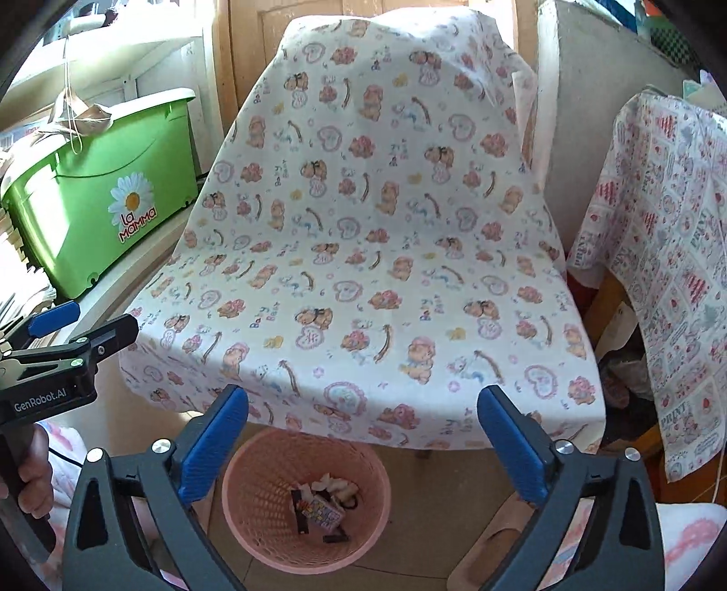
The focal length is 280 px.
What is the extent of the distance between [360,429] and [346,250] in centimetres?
22.4

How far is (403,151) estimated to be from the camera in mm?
311

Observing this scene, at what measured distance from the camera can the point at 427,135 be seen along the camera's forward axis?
0.952 ft

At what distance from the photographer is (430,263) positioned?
326mm

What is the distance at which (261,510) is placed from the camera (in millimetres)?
363

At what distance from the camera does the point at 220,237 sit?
0.405m

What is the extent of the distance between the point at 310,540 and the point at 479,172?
685 millimetres

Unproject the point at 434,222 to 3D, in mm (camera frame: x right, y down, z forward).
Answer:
(98, -117, 366)

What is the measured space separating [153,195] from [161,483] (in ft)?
1.855

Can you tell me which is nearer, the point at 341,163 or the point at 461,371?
the point at 461,371

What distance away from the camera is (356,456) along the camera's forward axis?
1.331 ft

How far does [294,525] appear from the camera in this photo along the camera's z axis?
422mm

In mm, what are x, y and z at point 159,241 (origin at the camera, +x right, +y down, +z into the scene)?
(-371, -119, 400)

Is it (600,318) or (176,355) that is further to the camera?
(600,318)

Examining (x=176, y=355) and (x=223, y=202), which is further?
(x=223, y=202)

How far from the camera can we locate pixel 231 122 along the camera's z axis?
1.856 ft

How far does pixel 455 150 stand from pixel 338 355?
0.276m
